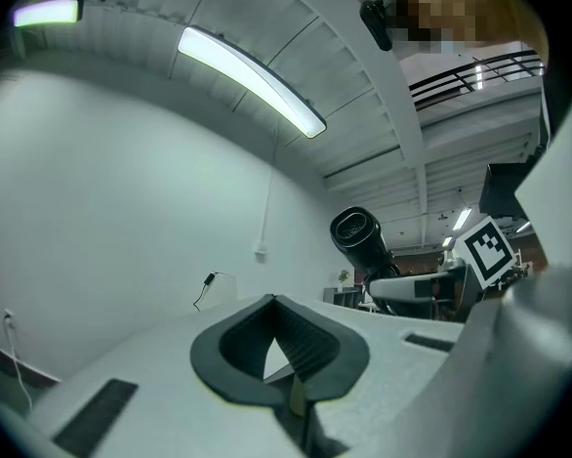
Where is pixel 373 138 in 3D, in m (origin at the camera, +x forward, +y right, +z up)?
(1.378, 0.996, 1.013)

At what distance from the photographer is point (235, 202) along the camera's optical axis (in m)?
1.086

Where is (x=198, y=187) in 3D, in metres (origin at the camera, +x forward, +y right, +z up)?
(0.897, -0.601, 0.285)

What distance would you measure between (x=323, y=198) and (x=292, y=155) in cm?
74.8

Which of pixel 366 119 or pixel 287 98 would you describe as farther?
pixel 366 119

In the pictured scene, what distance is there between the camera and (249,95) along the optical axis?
1021 mm

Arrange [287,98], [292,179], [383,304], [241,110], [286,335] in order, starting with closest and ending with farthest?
[286,335] → [383,304] → [287,98] → [241,110] → [292,179]

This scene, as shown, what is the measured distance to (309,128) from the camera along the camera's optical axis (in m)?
1.011

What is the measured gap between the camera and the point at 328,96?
1.020 meters

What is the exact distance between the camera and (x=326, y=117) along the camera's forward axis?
123.6cm

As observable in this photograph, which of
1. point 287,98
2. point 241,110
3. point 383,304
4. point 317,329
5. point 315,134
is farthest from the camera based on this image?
point 241,110

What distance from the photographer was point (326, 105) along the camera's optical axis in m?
1.115

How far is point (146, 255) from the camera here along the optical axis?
62.5 centimetres

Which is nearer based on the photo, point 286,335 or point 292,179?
point 286,335

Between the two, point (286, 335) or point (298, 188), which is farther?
point (298, 188)

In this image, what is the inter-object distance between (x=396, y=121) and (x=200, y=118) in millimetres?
1737

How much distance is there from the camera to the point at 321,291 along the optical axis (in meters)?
1.706

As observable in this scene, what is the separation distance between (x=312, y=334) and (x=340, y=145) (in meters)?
1.929

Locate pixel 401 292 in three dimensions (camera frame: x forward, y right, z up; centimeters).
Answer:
(13.7, 13.2, -7.2)

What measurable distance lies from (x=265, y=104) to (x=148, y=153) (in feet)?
3.542

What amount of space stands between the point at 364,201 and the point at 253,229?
2516 mm

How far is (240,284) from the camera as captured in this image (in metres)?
1.012

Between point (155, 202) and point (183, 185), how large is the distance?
21.9 centimetres
